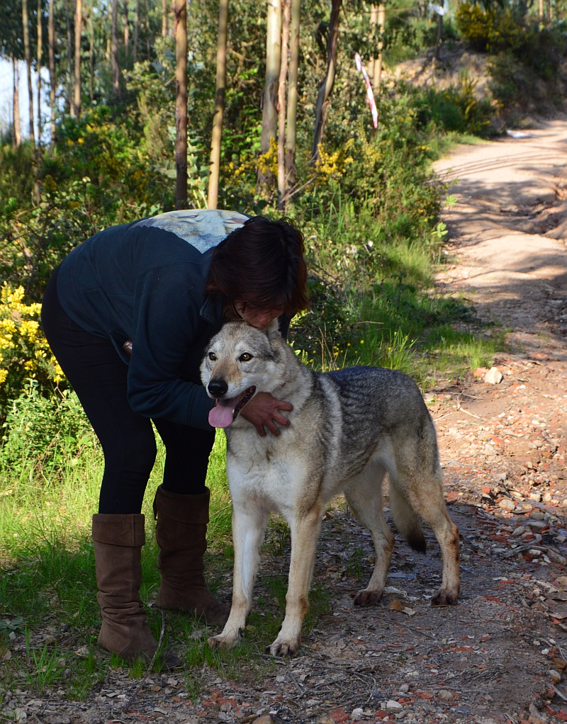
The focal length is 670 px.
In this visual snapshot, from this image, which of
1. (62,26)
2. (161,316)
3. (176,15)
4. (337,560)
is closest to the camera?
(161,316)

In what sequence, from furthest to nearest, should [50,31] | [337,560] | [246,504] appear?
[50,31] → [337,560] → [246,504]

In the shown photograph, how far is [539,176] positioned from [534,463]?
535 inches

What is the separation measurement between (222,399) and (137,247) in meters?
0.72

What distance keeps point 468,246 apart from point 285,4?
520 cm

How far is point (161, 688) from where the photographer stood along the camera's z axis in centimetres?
274

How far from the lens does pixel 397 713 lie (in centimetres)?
256

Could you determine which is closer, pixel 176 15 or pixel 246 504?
pixel 246 504

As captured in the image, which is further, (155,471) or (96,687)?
(155,471)

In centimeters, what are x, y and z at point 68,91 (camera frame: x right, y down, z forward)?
(-965, -1213, 3022)

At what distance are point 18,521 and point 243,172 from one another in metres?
7.84

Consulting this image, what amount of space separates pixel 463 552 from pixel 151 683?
83.8 inches

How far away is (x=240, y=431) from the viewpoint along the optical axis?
9.98ft

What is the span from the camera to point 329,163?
10.8 m

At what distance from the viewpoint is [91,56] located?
2800 cm

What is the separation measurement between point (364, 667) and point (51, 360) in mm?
3440

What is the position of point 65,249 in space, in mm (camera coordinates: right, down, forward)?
(-1947, -1010, 6016)

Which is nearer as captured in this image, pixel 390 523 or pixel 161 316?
pixel 161 316

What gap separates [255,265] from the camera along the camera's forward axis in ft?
8.27

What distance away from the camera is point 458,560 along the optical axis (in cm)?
359

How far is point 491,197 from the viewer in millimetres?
15812

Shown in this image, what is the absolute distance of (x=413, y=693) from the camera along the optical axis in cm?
269

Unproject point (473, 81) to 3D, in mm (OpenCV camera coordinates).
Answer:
(7219, -10634, 25547)
